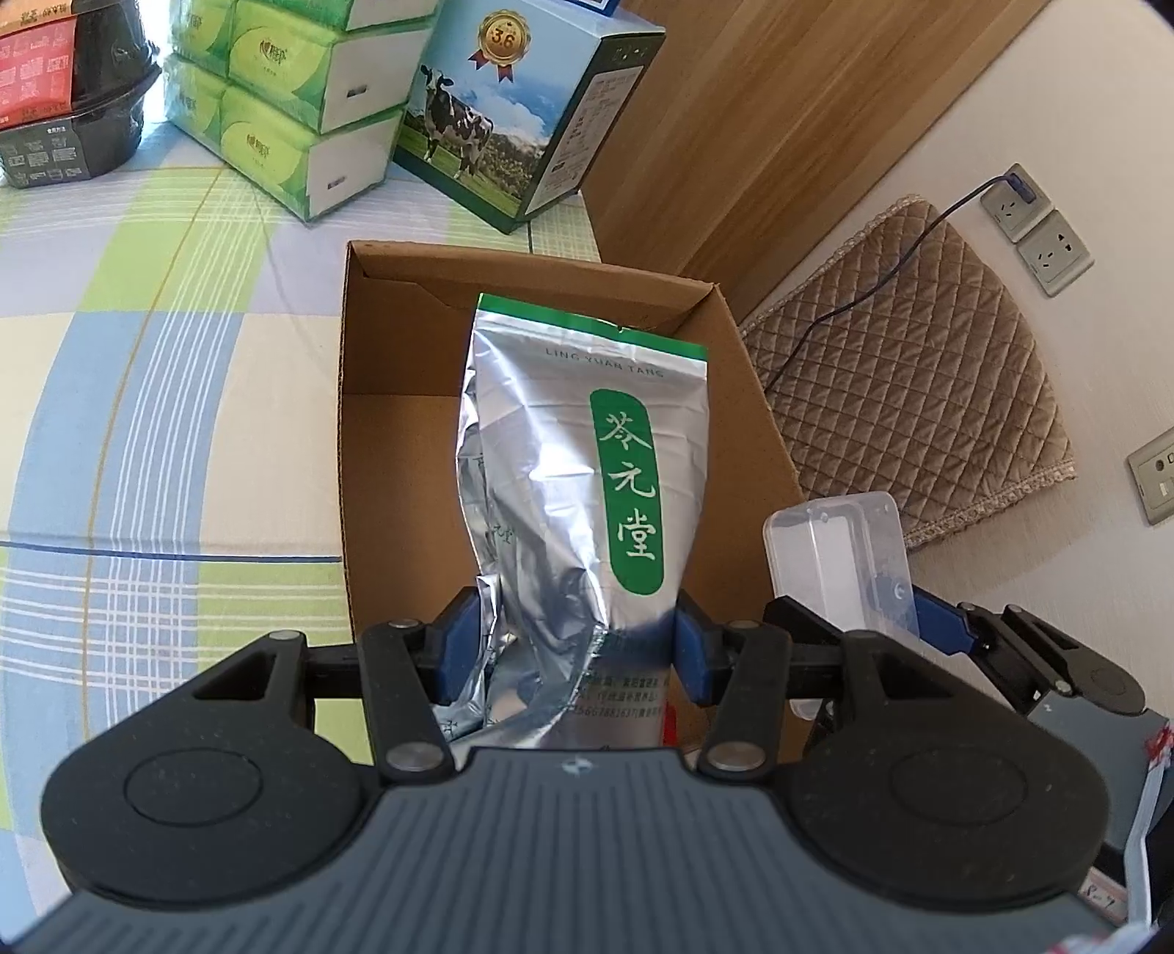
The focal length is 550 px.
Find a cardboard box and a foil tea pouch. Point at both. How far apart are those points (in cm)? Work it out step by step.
Cardboard box: at (519, 94), depth ≈ 33.9 cm
Foil tea pouch: at (585, 419), depth ≈ 14.6 cm
Difference in the image plane ≈ 27.0 cm
Depth difference = 33.9 - 14.6 = 19.3 cm
Total distance = √(difference in the image plane² + depth difference²) = √(27.0² + 19.3²) = 33.2 cm
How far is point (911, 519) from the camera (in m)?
0.576
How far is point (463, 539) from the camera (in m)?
0.318
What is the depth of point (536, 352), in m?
0.157
